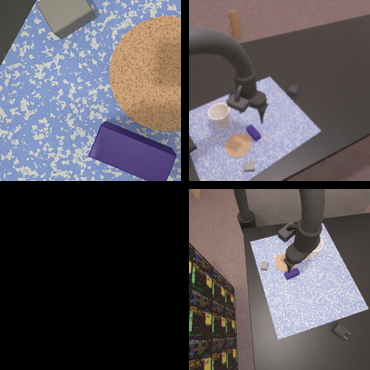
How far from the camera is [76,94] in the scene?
0.24m

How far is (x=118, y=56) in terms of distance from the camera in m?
0.23

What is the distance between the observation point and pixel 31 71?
246 millimetres

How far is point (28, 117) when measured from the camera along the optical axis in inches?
9.67

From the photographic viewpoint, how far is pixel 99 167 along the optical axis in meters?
0.23

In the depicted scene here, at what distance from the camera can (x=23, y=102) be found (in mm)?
247

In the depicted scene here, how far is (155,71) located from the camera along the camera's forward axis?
0.729 ft

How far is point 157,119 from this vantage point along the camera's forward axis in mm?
221

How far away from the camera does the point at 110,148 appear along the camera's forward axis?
20.1 centimetres
